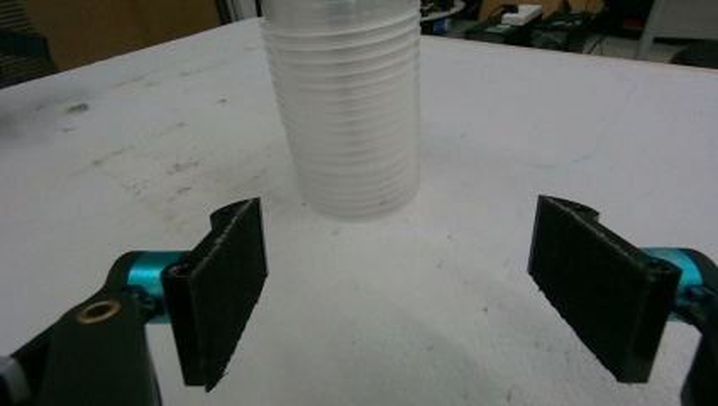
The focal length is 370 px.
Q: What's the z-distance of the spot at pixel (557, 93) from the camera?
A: 282 mm
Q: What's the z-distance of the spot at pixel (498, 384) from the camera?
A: 121 mm
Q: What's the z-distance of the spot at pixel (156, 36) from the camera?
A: 1755 mm
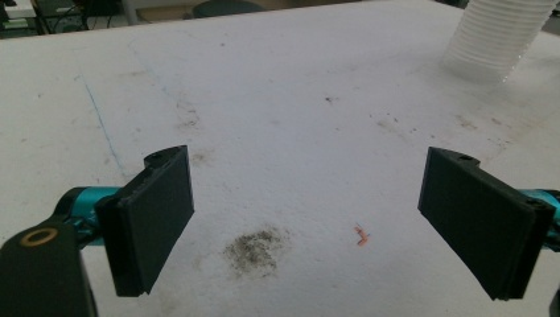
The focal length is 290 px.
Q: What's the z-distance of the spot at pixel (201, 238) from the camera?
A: 139 mm
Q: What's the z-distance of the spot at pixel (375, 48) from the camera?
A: 363 mm
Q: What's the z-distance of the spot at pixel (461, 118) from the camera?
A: 247 mm
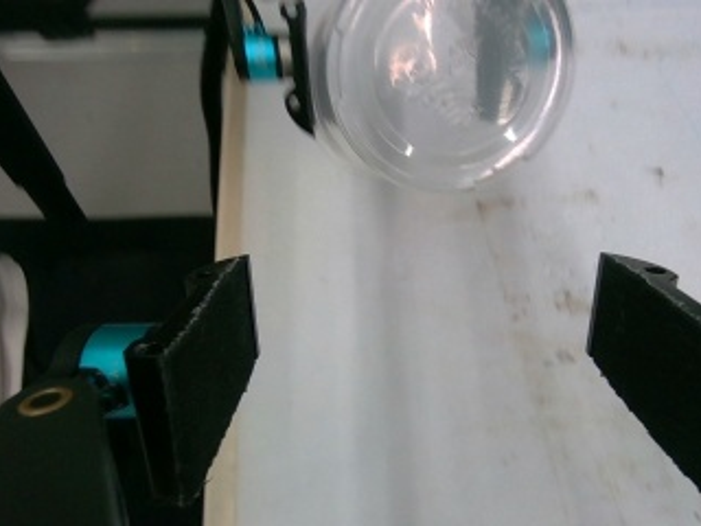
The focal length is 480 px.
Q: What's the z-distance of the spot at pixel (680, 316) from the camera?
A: 76 mm
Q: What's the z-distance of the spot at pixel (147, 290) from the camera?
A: 418 mm
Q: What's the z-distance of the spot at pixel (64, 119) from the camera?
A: 1138 mm
